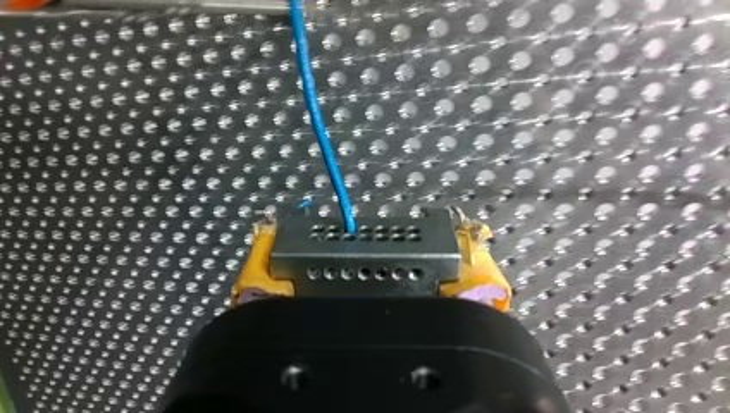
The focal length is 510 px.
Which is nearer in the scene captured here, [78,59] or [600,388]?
[600,388]

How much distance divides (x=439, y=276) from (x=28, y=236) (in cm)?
43.2

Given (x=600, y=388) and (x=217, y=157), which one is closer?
(x=600, y=388)

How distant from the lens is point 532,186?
0.921ft

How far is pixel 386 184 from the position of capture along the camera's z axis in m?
0.308

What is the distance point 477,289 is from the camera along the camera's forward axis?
116 mm

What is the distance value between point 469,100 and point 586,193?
0.079 meters

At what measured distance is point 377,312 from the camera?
87mm

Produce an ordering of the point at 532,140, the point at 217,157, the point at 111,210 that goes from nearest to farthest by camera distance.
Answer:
1. the point at 532,140
2. the point at 217,157
3. the point at 111,210

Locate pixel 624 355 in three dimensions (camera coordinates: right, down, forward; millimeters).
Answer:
(149, 82, 296)

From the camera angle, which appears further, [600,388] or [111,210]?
[111,210]

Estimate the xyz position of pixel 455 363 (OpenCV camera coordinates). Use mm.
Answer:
(14, 22, 77)

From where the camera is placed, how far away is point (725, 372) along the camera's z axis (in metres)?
0.281

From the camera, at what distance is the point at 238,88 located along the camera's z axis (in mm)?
318

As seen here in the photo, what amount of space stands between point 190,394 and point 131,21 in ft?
1.042

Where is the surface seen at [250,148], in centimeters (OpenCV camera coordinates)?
(-7.3, -4.1, 33.1)

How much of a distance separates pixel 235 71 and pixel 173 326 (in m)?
0.213

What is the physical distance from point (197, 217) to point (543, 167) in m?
0.233

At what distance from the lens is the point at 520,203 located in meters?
0.286

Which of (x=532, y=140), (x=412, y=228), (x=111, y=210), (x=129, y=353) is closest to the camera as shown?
(x=412, y=228)

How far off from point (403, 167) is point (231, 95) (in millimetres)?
118

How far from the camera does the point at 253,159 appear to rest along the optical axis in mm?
333

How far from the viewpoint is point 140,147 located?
359 millimetres
